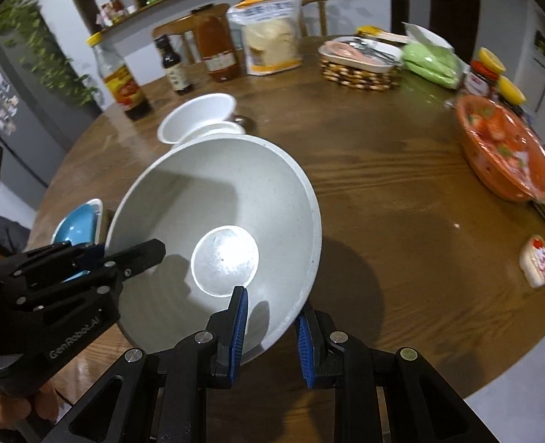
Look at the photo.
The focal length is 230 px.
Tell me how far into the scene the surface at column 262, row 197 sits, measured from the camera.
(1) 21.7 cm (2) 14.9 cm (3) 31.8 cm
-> (2) 14.9 cm
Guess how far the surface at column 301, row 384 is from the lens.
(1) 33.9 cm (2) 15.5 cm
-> (2) 15.5 cm
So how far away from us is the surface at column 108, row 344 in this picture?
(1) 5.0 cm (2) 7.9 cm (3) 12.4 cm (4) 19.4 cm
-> (4) 19.4 cm
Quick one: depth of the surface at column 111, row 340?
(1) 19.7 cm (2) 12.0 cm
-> (1) 19.7 cm
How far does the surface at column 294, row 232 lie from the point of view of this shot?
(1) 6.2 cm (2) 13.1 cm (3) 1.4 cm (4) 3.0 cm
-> (2) 13.1 cm
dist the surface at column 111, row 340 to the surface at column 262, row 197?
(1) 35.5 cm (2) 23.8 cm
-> (2) 23.8 cm
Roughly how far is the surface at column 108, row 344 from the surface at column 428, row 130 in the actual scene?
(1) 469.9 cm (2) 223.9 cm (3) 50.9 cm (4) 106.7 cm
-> (3) 50.9 cm
